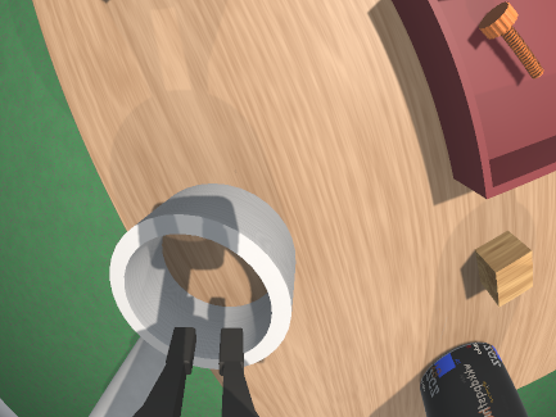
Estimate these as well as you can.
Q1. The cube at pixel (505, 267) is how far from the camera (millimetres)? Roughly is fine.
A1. About 132 mm.

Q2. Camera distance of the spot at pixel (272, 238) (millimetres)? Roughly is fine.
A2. About 135 mm.

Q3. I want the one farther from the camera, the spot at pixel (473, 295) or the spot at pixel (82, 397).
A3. The spot at pixel (82, 397).

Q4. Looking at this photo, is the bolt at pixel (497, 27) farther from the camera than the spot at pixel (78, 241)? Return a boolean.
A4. False

